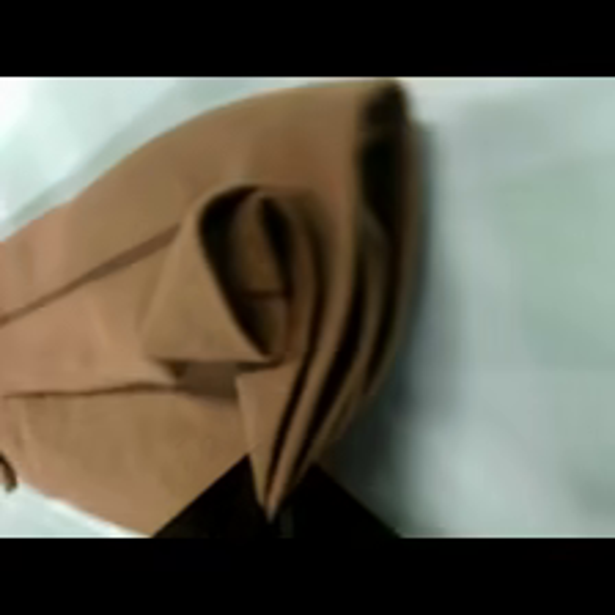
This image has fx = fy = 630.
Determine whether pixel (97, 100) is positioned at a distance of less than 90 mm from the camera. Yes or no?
No
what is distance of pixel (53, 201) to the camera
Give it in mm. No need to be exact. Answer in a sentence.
Its depth is about 270 mm.
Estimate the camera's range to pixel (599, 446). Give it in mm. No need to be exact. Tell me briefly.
Depth: 127 mm.
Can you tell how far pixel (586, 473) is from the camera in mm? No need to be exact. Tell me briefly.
132 mm.
